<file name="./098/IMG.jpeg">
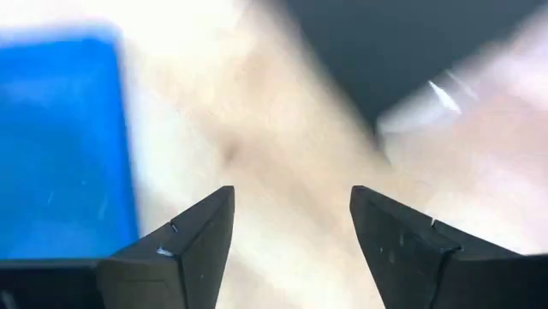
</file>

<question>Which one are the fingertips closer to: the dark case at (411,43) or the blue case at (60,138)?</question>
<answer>I'd say the dark case.</answer>
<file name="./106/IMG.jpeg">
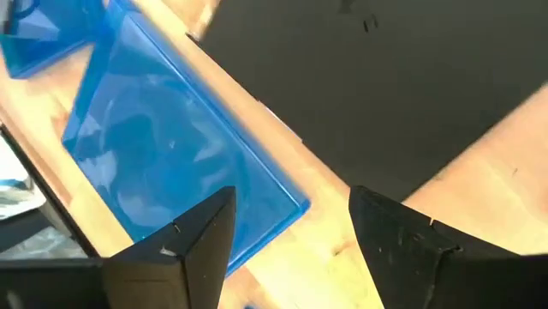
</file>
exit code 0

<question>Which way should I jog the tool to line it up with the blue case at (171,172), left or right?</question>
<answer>Left, as far as I can tell.</answer>
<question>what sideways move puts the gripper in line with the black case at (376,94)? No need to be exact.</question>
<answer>3 centimeters right, roughly.</answer>
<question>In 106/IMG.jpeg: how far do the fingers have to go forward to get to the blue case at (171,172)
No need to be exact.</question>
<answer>That'd be 8 centimeters.</answer>
